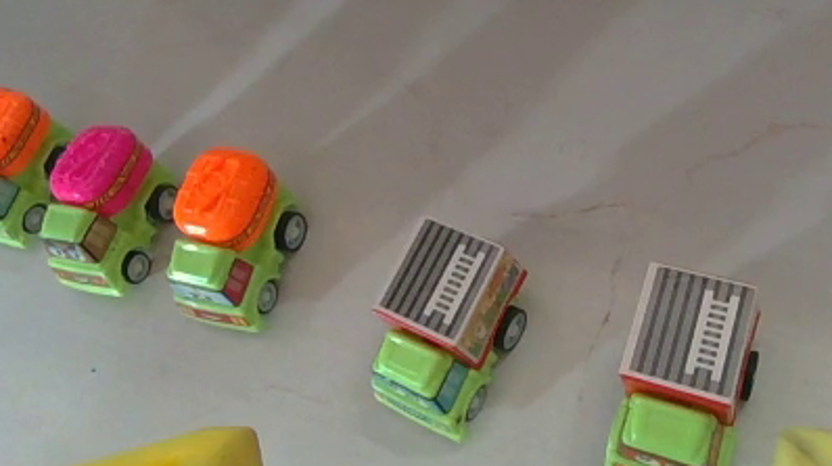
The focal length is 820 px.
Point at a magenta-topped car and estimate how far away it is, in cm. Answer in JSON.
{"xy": [113, 191], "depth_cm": 26.2}
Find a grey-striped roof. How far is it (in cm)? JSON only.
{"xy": [448, 268], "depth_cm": 21.0}
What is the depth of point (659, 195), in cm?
24.4
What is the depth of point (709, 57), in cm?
26.1
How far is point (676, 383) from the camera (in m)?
0.183
